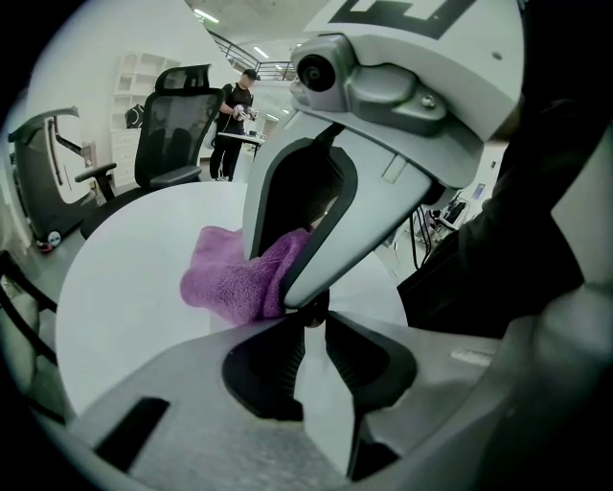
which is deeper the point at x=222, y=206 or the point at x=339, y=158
It's the point at x=222, y=206.
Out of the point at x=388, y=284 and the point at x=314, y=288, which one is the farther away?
I think the point at x=388, y=284.
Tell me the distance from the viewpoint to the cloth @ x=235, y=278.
Its depth is about 8.4 centimetres.
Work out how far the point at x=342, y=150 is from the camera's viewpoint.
I'd say 7.6 centimetres.
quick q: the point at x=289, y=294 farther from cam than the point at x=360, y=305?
no
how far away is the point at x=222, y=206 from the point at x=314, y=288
Best guess: 26.4 centimetres.
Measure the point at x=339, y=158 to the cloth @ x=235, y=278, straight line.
Best guess: 9.8 centimetres.
